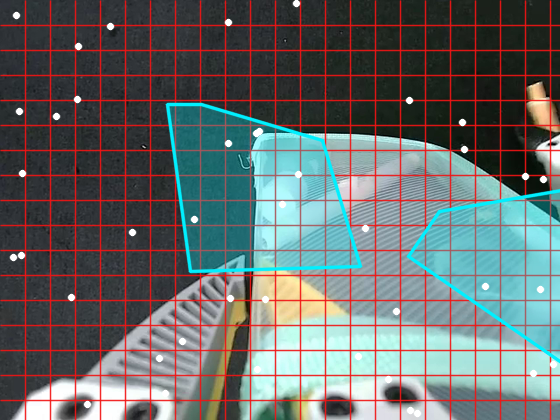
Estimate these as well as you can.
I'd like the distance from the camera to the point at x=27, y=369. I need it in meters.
0.263 m.

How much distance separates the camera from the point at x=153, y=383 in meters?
0.082 m.

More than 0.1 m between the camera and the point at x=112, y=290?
Yes.

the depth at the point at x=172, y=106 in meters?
0.237 m.

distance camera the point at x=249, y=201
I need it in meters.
0.248 m.

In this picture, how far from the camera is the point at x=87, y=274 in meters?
0.253 m.

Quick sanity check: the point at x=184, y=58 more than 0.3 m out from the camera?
No.

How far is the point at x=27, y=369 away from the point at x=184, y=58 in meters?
0.226 m.

